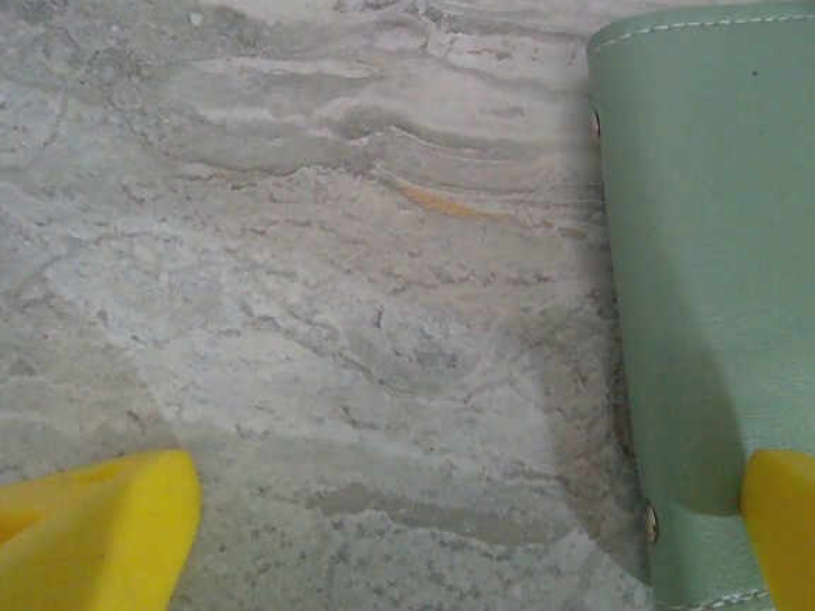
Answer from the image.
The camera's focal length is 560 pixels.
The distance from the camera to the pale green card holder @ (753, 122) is 9.8 centimetres.
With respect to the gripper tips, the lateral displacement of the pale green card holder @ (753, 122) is 5.1 centimetres right.
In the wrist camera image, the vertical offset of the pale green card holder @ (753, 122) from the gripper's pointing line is 5.4 centimetres up.
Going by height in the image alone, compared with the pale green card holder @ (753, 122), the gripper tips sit lower.
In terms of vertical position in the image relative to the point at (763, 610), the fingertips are further up.
